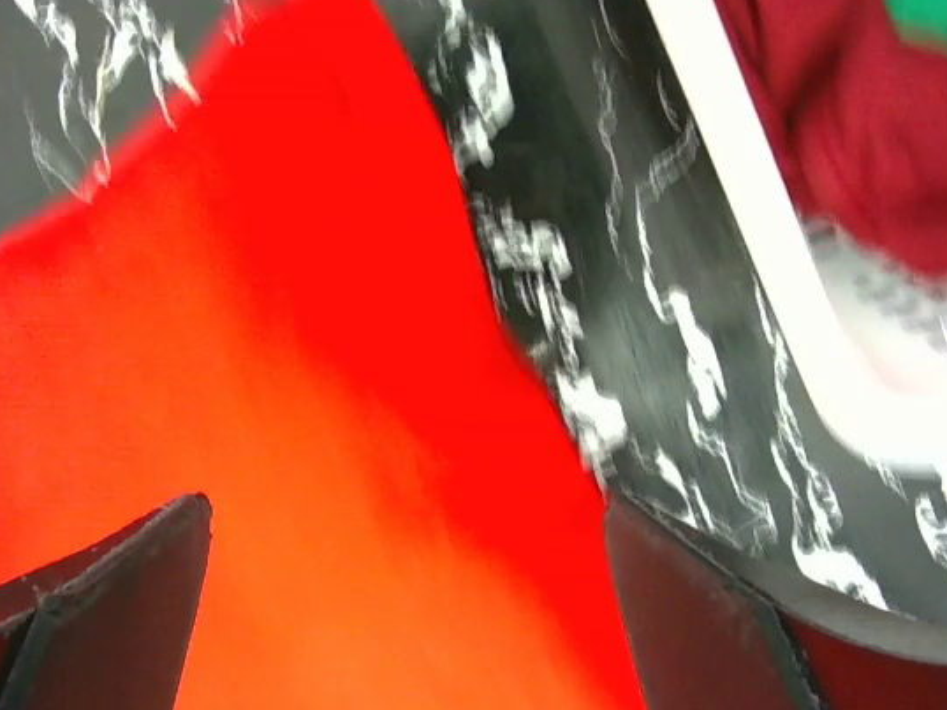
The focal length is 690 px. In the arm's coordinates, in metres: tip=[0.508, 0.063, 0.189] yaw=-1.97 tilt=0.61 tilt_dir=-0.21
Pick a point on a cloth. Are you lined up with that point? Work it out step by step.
Cloth: pixel (259, 330)
Where the gripper would land if lowered straight down: (460, 360)
Offset right in the picture ≈ -0.094 m
Offset up in the picture ≈ 0.014 m
Picture right, in the arm's axes = (cos(yaw), sin(yaw)) = (cos(-1.97), sin(-1.97)) = (-0.389, -0.921)
Picture up, in the arm's axes = (-sin(yaw), cos(yaw)) = (0.921, -0.389)
Move = offset right × picture right + offset up × picture up = -0.094 × (-0.389, -0.921) + 0.014 × (0.921, -0.389) = (0.049, 0.081) m
New position = tip + move = (0.508, 0.063) + (0.049, 0.081) = (0.557, 0.144) m
Distance to move = √(0.049² + 0.081²) = 0.095 m
Lined up (within 0.02 m)? 0.095 ≥ 0.02, so no
